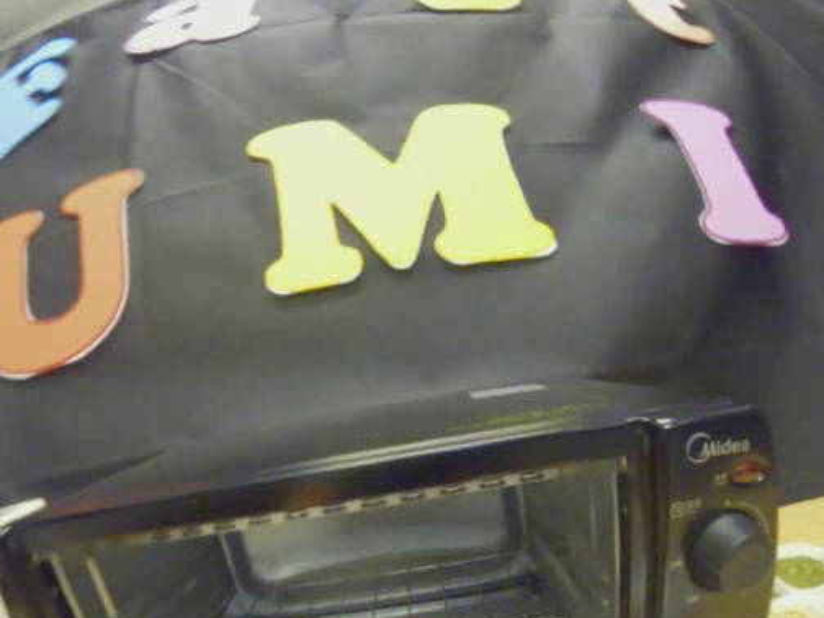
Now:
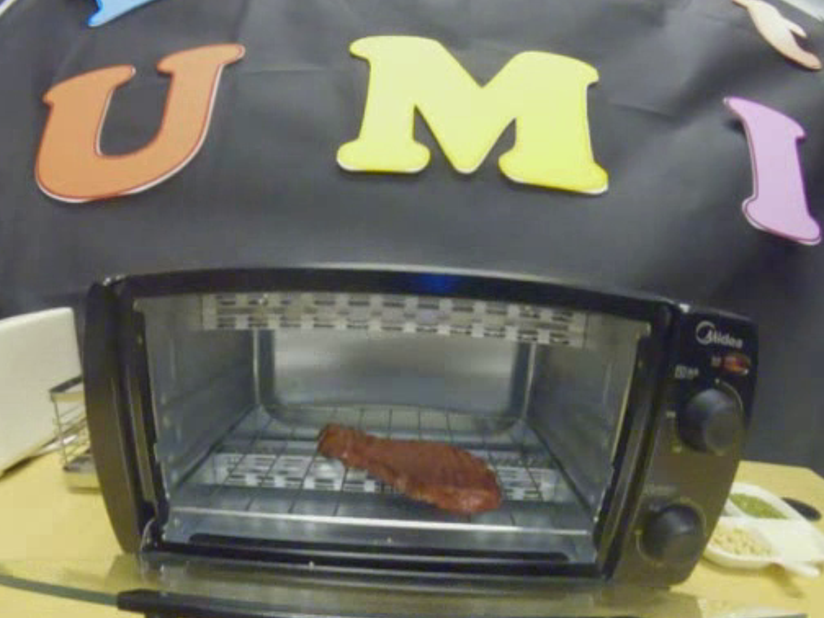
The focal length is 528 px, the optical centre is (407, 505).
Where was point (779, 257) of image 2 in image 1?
[754, 267]
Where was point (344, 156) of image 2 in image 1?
[273, 280]
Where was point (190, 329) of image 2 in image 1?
[122, 550]
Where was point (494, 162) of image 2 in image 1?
[430, 248]
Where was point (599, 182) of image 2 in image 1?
[545, 241]
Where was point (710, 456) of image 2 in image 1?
[735, 598]
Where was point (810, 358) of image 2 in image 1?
[818, 368]
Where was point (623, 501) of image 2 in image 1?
out of view
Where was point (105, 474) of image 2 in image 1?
out of view
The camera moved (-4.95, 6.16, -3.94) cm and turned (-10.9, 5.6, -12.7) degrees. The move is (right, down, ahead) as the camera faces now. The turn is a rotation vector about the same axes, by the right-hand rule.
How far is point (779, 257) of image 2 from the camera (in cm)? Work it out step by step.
In image 1: (754, 267)
Lens distortion: too large to triangulate
Depth ≈ 54.1 cm
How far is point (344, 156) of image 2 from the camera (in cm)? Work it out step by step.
In image 1: (273, 280)
Lens distortion: too large to triangulate
Depth ≈ 50.0 cm
